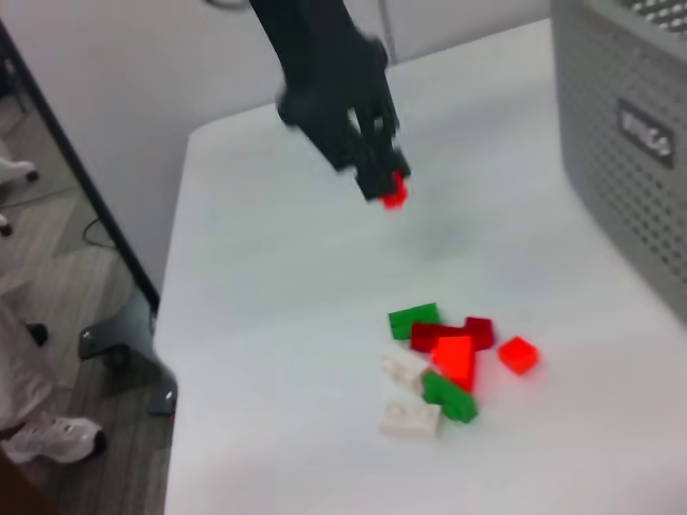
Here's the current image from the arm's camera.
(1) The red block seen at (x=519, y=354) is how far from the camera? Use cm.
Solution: 35.7 cm.
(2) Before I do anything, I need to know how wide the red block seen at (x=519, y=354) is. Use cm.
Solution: 1.9 cm.
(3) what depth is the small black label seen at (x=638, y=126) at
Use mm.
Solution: 330 mm.
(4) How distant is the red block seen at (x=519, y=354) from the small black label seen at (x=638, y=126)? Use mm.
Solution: 133 mm.
